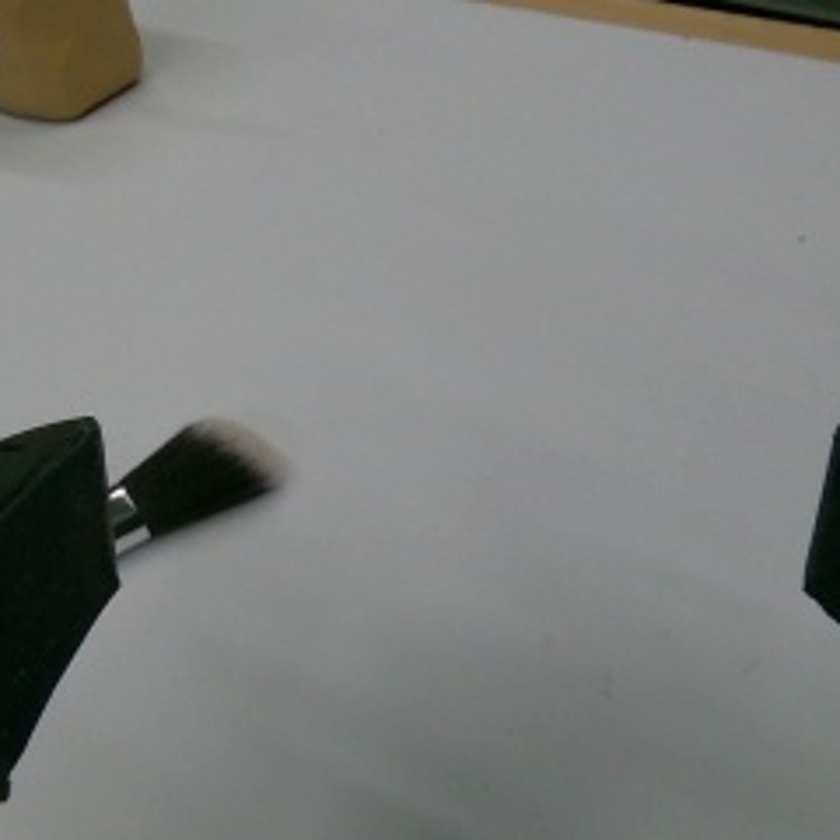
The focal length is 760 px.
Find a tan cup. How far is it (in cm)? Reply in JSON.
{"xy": [40, 57], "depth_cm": 29.1}
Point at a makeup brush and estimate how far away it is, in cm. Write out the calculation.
Pixel: (215, 467)
Edge pixels: (172, 443), (203, 517)
Span in the image = √((203 - 172)² + (517 - 443)²) = 80 px
True span ≈ 2.0 cm
Distance = focal length · true span / span in the image = 760 · 2.0 / 80 = 19.0 cm
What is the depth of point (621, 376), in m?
0.217
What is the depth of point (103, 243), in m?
0.260
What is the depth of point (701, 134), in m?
0.303
